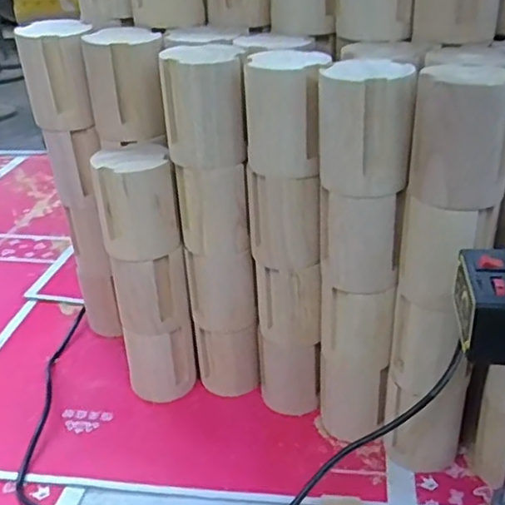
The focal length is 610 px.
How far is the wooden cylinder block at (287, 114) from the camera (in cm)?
55.6
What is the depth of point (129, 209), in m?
0.593
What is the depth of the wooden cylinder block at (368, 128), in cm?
51.6
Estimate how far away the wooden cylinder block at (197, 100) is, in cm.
58.2
